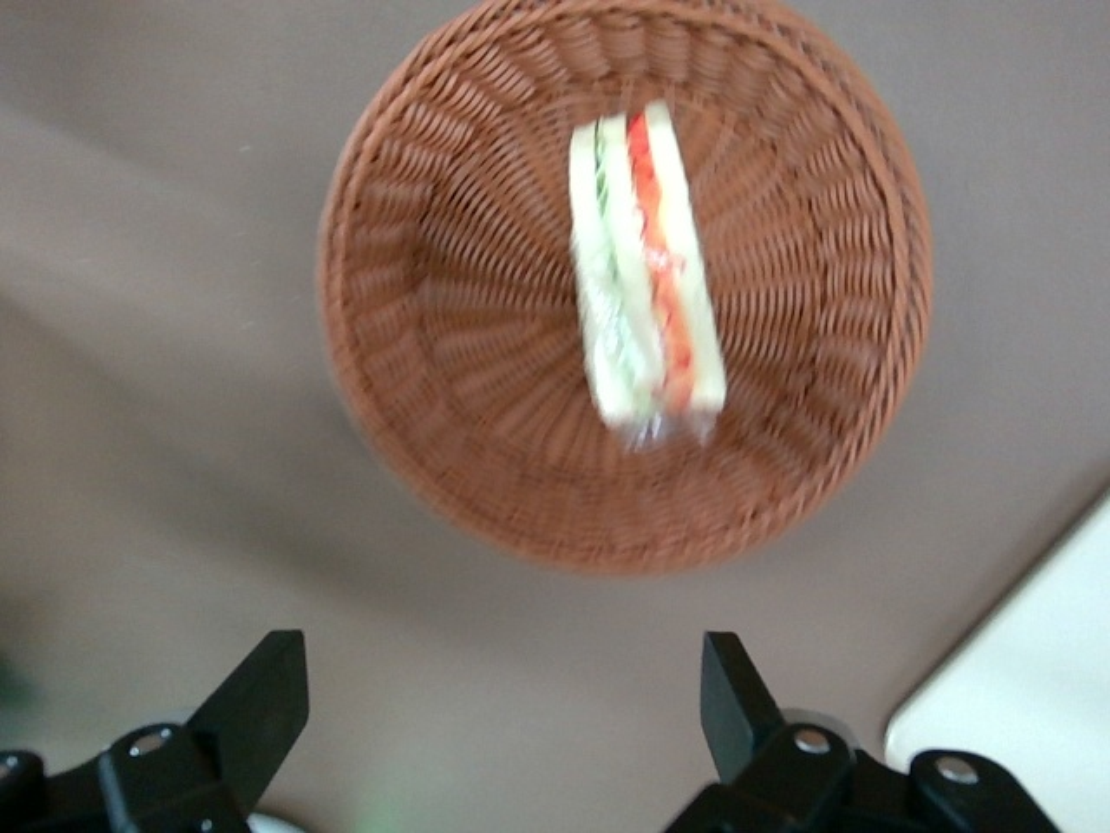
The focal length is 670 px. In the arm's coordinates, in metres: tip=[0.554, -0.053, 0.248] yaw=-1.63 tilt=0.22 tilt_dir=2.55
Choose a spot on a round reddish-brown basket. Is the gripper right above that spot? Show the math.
Round reddish-brown basket: pixel (418, 313)
Going straight down, the gripper lands at: (582, 371)
Offset right in the image ≈ -0.092 m
Offset up in the image ≈ 0.034 m
Image right, in the arm's axes = (cos(yaw), sin(yaw)) = (cos(-1.63), sin(-1.63)) = (-0.059, -0.998)
Image up, in the arm's axes = (-sin(yaw), cos(yaw)) = (0.998, -0.059)
Move = offset right × image right + offset up × image up = -0.092 × (-0.059, -0.998) + 0.034 × (0.998, -0.059) = (0.039, 0.090) m
New position = tip + move = (0.554, -0.053) + (0.039, 0.090) = (0.593, 0.037) m
Distance to move = √(0.039² + 0.090²) = 0.098 m
Lined up (within 0.02 m)? 0.098 ≥ 0.02, so no
